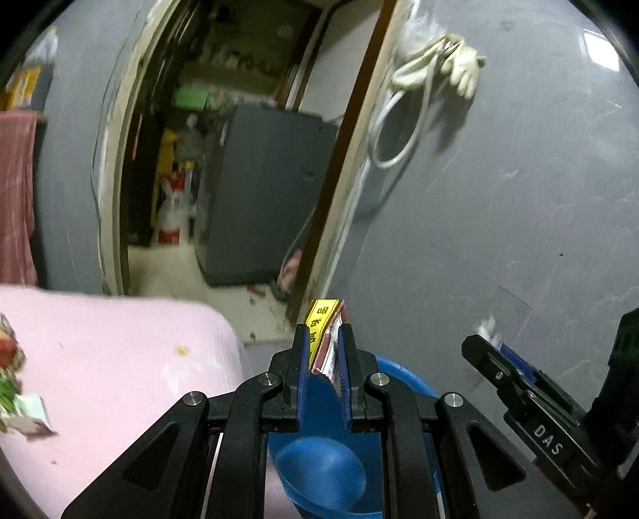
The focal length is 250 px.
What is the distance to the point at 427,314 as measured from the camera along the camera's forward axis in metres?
0.65

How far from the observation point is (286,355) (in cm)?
9.7

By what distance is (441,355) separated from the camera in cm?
60.2

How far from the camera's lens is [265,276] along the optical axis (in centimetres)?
122.4

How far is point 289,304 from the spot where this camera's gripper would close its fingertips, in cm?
95.0

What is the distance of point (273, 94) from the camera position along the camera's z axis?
4.938 ft

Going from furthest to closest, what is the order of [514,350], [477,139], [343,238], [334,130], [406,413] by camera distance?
[334,130], [343,238], [477,139], [514,350], [406,413]

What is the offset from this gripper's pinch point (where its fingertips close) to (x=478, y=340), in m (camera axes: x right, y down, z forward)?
(0.106, 0.013, 0.004)

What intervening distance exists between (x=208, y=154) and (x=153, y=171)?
0.35 m

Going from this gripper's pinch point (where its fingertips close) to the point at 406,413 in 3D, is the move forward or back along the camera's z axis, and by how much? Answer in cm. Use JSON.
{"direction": "back", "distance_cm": 7.0}

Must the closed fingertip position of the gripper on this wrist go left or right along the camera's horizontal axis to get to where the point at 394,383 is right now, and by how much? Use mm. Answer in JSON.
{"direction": "right", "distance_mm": 26}

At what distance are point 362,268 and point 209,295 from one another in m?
0.71

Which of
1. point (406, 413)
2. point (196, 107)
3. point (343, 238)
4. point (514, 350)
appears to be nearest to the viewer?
point (406, 413)

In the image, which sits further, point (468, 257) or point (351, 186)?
point (351, 186)

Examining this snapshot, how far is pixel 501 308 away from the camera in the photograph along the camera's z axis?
46.5 centimetres

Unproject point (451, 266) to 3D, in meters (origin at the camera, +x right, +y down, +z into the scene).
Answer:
(0.350, -0.009, 0.591)

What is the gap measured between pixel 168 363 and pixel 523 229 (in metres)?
0.67

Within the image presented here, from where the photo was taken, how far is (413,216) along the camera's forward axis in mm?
697

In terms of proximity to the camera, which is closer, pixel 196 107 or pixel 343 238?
pixel 343 238

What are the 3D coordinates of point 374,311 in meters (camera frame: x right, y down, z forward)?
(0.187, 0.147, 0.835)

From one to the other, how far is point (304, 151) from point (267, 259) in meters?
0.55

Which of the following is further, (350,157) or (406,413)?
(350,157)

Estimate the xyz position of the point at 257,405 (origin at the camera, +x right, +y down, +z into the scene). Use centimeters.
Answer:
(-1.9, 4.1, 6.5)

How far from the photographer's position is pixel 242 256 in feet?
3.61

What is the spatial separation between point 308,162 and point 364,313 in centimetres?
69.9

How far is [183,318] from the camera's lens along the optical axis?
0.22 m

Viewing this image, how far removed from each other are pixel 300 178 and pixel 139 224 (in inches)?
38.99
